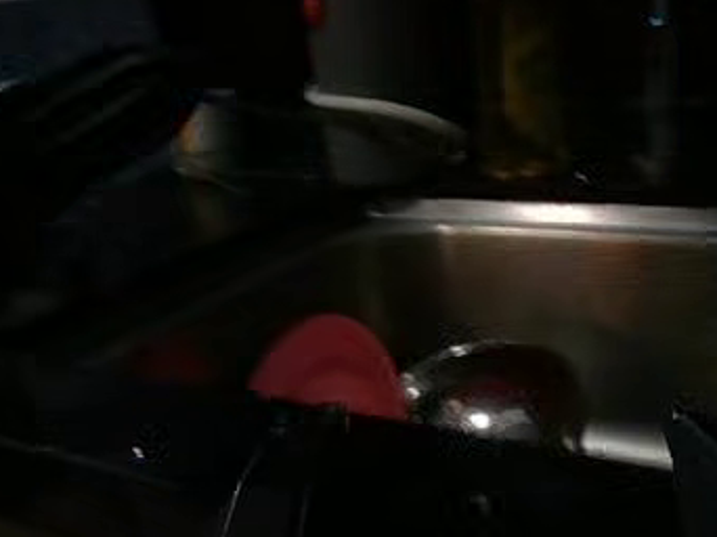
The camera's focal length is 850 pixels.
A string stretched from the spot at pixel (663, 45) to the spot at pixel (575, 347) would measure 234 mm.
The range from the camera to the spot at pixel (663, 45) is 608 mm.
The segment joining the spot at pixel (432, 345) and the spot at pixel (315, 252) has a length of 125 mm.
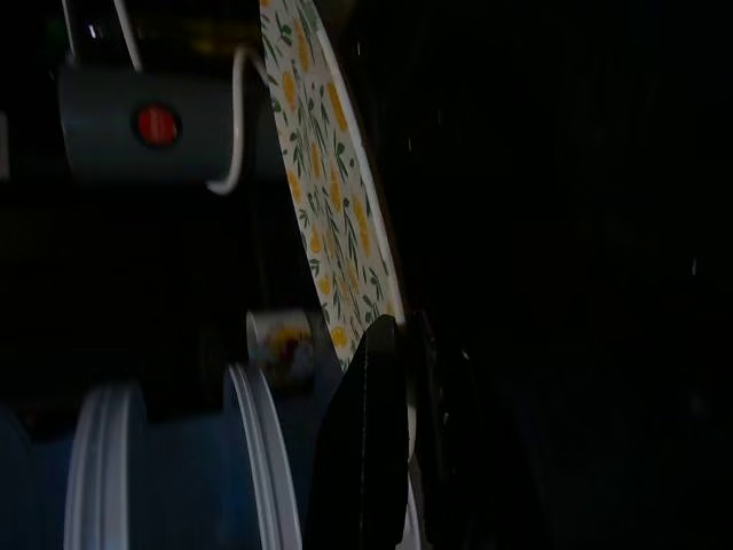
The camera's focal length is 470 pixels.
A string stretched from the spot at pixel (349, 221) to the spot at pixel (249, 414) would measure 223 mm.
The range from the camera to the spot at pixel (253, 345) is 473 mm.
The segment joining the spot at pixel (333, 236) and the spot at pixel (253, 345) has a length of 317 mm.
